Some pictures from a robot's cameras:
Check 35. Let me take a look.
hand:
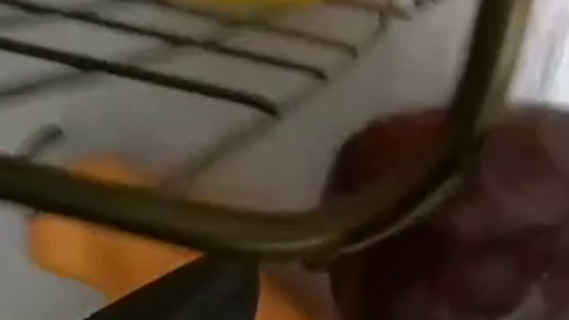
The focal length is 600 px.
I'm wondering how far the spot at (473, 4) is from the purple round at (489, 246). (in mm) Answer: roughly 83 millimeters
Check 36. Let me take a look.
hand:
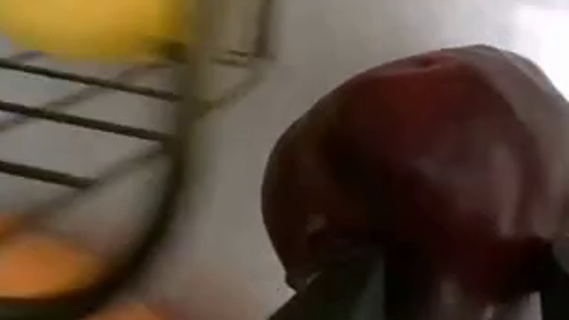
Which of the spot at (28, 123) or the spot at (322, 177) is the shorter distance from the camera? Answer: the spot at (322, 177)
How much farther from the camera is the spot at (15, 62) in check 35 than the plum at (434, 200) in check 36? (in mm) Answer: 118 millimeters
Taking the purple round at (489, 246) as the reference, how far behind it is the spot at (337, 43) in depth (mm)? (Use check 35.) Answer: roughly 66 millimeters
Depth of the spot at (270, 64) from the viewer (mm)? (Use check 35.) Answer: roughly 185 millimeters
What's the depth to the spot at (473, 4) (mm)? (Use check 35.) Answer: roughly 166 millimeters
